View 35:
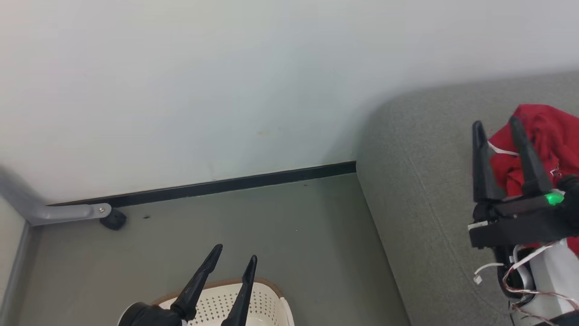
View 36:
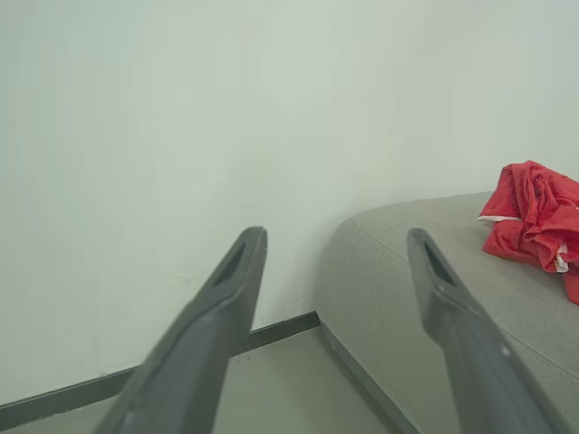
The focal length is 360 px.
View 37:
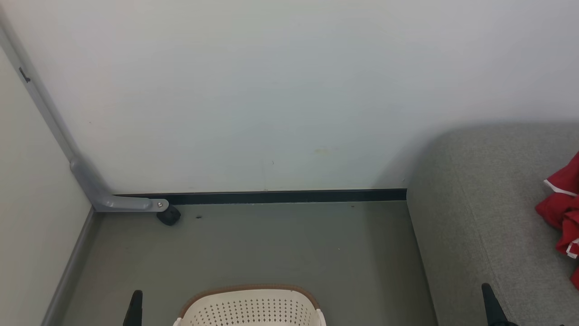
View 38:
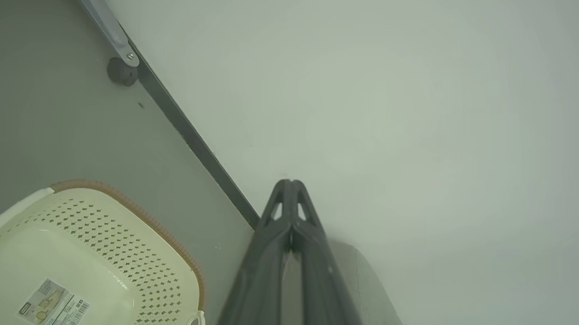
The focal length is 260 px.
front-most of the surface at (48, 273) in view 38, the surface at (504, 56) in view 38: the surface at (48, 273) in view 38
